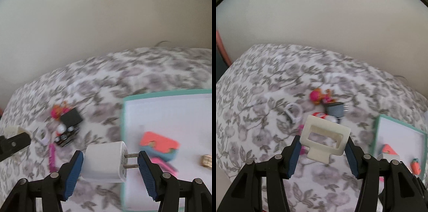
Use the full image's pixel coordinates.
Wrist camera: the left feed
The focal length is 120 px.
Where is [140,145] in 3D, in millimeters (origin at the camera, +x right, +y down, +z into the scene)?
(62, 68, 190)

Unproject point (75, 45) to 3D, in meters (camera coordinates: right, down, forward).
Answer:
(-0.138, -0.277, 0.463)

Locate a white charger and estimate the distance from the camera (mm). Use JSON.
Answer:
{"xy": [105, 162], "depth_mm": 98}

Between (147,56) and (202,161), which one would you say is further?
(147,56)

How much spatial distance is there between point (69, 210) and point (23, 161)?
0.786 feet

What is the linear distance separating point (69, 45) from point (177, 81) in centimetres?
45.8

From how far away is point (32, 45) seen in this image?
1.500 feet

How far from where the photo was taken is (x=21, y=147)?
107mm

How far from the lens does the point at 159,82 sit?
0.923 feet

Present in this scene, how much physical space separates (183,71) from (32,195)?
15.69 inches

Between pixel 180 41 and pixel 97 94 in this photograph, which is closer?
pixel 97 94

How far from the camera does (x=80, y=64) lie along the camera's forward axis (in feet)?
1.540

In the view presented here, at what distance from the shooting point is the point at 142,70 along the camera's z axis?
1.071 ft

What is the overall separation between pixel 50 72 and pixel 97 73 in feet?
1.054

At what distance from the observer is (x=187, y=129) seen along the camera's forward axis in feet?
0.625

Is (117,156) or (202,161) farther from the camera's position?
(202,161)

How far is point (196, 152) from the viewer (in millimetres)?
158

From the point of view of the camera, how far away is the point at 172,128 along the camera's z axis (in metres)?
0.204
